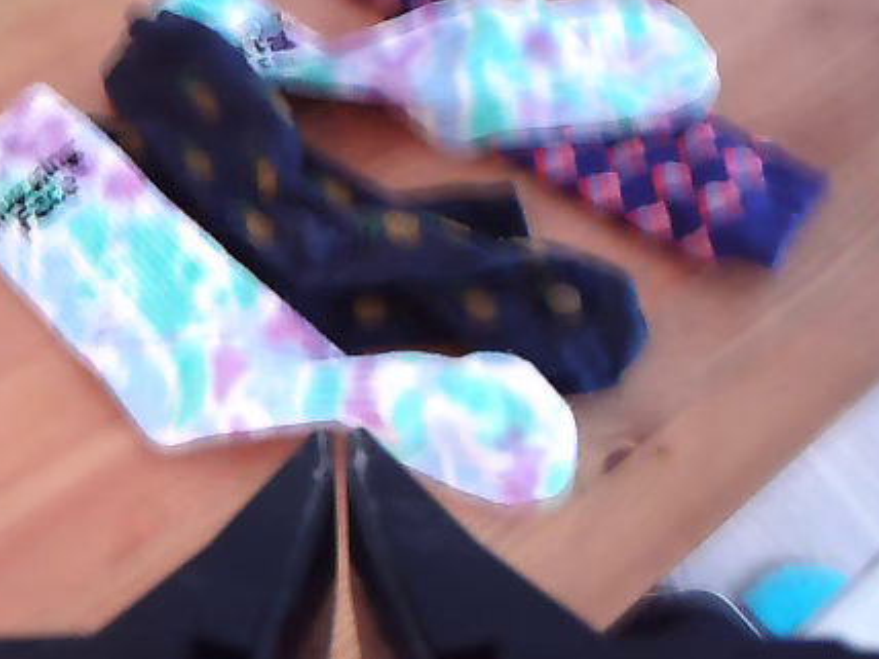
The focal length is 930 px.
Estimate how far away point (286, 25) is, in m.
0.48
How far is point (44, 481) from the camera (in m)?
0.38
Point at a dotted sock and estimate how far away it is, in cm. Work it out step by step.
Pixel: (360, 237)
Edge pixels: (107, 94), (622, 377)
Size in pixels = sqrt((622 - 107)**2 + (377 - 94)**2) = 588 px
Actual size ~ 25.8 cm
Depth = focal length * actual size / size in pixels = 930 * 25.8 / 588 = 40.8 cm
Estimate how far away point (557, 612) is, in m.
0.08
